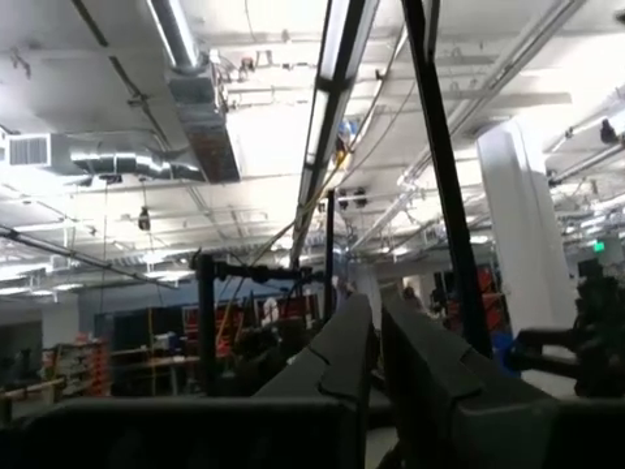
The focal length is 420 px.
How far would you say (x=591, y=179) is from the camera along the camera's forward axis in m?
4.328

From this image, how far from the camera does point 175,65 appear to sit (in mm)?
2243

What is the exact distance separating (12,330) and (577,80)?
556.1 cm

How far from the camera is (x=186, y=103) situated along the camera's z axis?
2474 millimetres

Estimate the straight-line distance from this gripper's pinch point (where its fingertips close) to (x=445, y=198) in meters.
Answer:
0.672

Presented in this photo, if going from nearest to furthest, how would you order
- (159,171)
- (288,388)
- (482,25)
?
(288,388), (482,25), (159,171)

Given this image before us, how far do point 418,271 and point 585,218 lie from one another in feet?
6.094

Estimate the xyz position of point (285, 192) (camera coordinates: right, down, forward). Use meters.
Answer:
(-0.281, -0.452, 4.555)

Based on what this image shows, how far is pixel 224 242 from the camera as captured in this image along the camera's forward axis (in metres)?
5.150

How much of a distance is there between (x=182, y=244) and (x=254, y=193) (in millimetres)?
1205

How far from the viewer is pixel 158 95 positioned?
9.465 feet

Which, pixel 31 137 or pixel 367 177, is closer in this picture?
pixel 31 137

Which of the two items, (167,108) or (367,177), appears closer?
(167,108)

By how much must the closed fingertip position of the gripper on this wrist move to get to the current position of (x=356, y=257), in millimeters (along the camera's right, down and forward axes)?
(478, 237, 4621)

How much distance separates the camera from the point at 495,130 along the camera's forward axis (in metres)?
3.395

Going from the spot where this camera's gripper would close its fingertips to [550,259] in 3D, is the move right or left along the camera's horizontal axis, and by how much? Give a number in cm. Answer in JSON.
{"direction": "right", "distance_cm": 178.7}

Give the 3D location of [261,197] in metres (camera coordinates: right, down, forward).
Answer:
(-0.548, -0.398, 4.589)

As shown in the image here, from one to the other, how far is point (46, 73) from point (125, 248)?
2.713m

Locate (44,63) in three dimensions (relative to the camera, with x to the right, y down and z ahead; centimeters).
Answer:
(-155.2, -99.5, 252.8)

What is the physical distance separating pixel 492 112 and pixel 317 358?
3.651 m

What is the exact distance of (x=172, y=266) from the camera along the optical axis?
16.429ft

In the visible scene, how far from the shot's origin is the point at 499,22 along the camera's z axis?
2564 mm

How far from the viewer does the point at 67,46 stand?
243.1cm

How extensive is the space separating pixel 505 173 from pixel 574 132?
850mm

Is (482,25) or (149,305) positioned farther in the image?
(149,305)

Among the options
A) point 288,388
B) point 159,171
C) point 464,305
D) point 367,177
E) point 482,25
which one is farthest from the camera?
point 367,177

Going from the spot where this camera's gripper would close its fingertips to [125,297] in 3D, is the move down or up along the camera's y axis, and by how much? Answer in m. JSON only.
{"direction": "down", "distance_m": 0.705}
